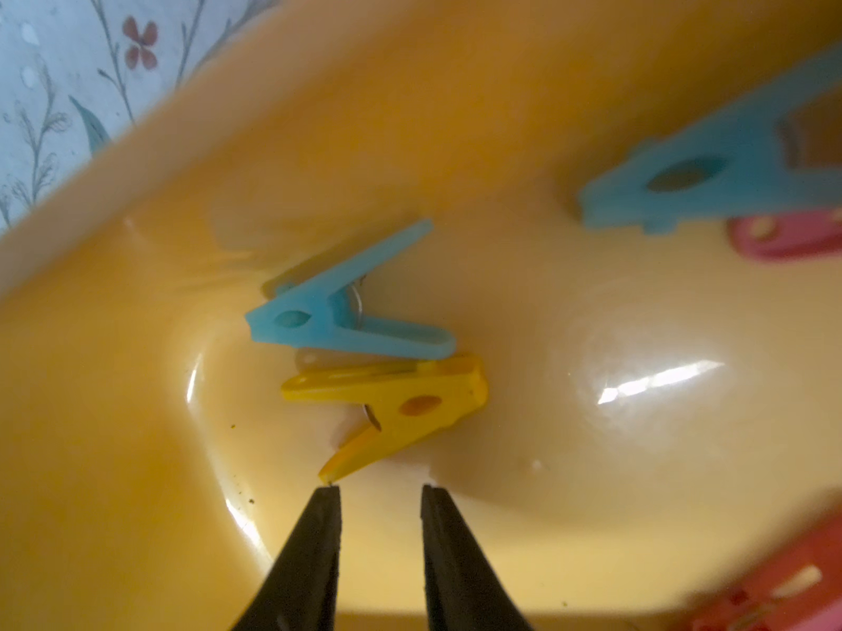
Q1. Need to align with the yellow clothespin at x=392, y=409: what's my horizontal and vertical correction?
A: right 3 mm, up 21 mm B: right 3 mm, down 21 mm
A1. A

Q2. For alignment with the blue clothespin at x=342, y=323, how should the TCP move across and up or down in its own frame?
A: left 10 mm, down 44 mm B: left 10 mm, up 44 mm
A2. B

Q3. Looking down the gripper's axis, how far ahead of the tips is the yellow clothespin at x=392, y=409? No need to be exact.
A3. 14 mm

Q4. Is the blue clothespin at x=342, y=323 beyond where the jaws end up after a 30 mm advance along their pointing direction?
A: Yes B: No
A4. B

